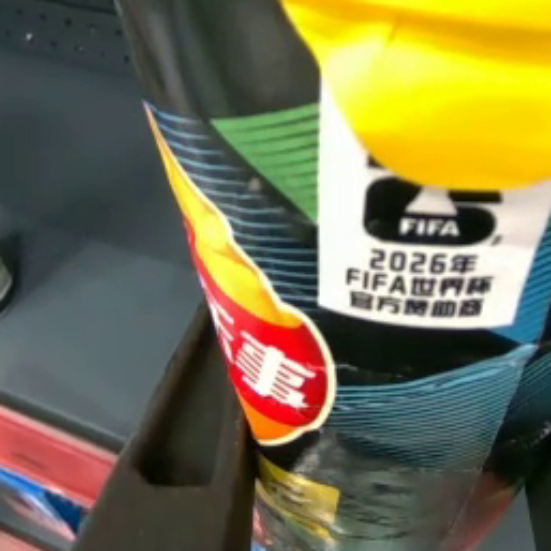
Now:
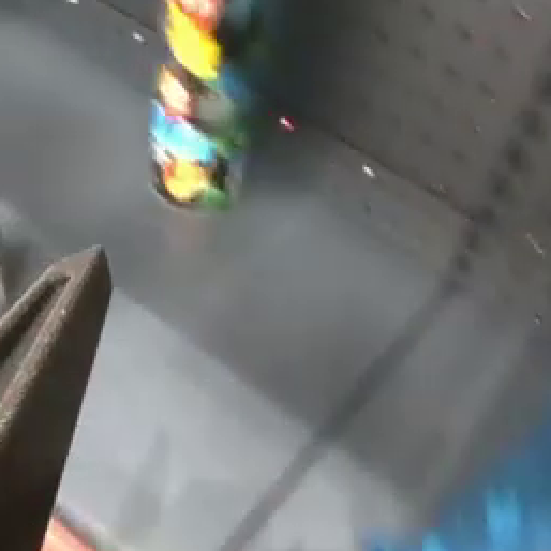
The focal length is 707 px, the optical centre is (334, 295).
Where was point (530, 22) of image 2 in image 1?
out of view
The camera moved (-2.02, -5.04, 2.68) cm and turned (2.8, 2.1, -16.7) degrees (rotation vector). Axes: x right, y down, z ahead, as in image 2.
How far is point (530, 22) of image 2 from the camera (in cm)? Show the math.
Same point in image 1: out of view, so can't triangulate
Depth ≈ 40.2 cm
